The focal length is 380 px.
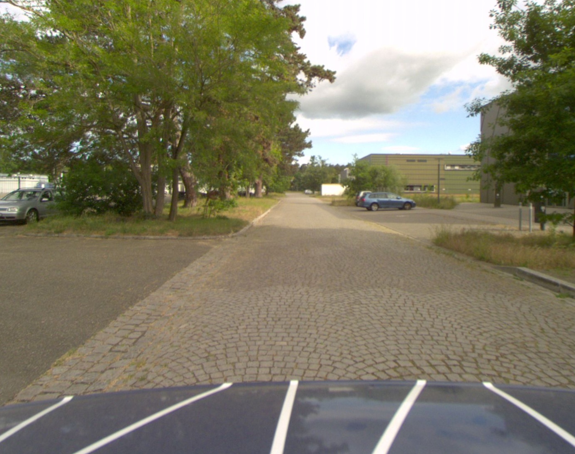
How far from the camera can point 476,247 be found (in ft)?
31.5

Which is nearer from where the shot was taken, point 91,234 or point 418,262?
point 418,262

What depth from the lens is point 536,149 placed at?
31.1 feet

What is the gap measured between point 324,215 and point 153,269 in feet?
54.1

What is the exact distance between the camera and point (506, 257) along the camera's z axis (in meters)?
8.06

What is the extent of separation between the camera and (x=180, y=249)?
10552 mm

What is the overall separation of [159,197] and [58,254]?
209 inches

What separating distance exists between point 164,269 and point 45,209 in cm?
1080

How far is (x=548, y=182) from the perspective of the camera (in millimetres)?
8977

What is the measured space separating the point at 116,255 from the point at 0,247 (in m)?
4.00

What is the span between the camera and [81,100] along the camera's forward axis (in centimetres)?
1080

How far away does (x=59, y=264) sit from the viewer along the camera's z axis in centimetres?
829

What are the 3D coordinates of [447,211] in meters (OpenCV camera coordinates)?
(11.68, -1.23, 27.15)

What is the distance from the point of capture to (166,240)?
1176cm

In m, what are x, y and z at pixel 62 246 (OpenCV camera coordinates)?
(-6.29, 0.51, 10.77)

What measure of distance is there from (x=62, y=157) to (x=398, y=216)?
65.0 feet

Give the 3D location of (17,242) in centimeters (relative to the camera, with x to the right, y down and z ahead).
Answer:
(-816, 43, 1167)

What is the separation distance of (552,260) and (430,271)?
2.27 m

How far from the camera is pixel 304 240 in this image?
40.6ft

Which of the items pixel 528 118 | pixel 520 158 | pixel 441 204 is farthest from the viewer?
pixel 441 204

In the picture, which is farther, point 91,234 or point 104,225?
point 104,225

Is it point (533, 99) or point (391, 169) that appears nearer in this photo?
point (533, 99)

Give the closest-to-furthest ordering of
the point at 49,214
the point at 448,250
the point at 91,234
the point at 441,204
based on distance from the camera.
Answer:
the point at 448,250, the point at 91,234, the point at 49,214, the point at 441,204
